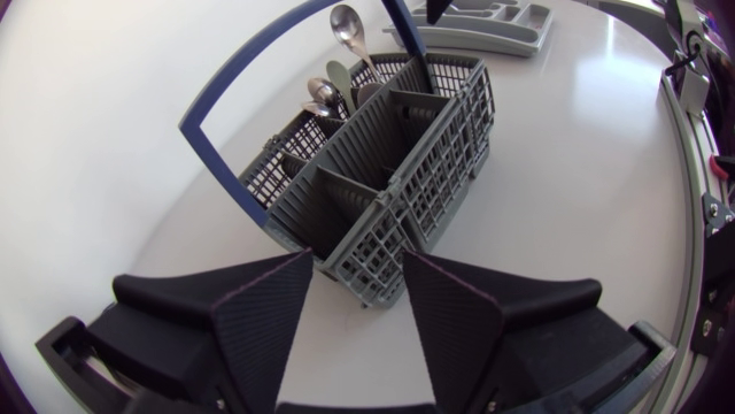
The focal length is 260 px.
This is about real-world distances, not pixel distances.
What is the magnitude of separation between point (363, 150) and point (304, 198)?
68mm

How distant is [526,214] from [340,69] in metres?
0.241

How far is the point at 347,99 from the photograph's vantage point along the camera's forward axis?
0.877ft

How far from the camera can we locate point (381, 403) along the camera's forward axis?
163mm

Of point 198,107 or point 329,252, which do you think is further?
point 329,252

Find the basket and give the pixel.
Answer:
(402, 150)

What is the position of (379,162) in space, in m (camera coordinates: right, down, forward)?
(0.021, -0.023, 0.242)

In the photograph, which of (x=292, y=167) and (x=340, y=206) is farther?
(x=292, y=167)

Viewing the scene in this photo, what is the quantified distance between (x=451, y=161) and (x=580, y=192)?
0.154 m

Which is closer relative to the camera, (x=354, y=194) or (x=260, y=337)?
(x=260, y=337)

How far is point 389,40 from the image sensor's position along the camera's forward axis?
0.612 meters

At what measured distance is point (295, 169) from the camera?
0.232 m

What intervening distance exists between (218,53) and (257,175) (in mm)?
517

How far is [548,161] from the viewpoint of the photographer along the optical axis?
23.2cm

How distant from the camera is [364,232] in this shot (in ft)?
0.492

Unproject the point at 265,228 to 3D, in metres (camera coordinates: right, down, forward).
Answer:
(-0.062, 0.028, 0.170)

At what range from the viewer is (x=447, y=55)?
22.4 centimetres

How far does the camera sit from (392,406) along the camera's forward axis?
0.493ft
